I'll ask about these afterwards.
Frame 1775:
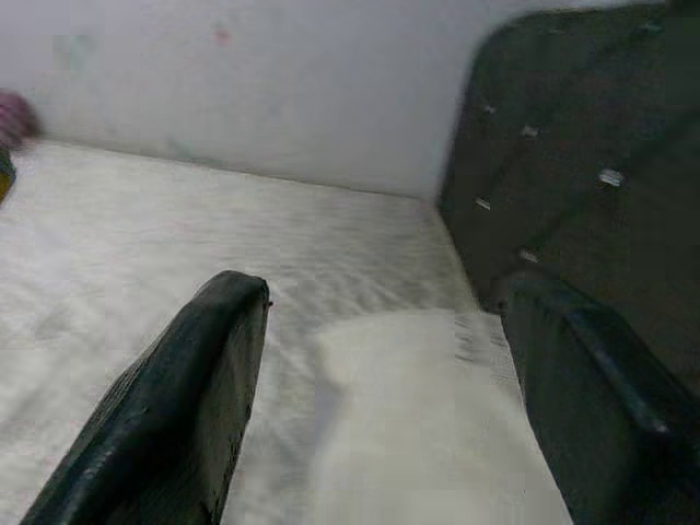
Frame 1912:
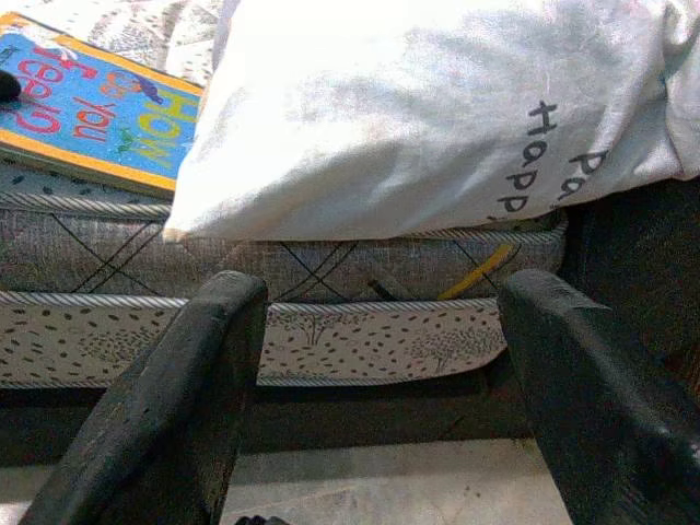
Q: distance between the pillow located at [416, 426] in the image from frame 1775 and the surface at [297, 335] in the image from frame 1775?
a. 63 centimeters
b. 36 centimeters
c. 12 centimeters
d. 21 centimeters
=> b. 36 centimeters
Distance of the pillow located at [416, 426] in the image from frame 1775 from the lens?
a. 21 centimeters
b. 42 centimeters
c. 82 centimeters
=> b. 42 centimeters
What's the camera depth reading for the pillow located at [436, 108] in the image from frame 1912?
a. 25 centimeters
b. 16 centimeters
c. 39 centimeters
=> a. 25 centimeters
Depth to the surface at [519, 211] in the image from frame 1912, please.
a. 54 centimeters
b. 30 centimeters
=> b. 30 centimeters
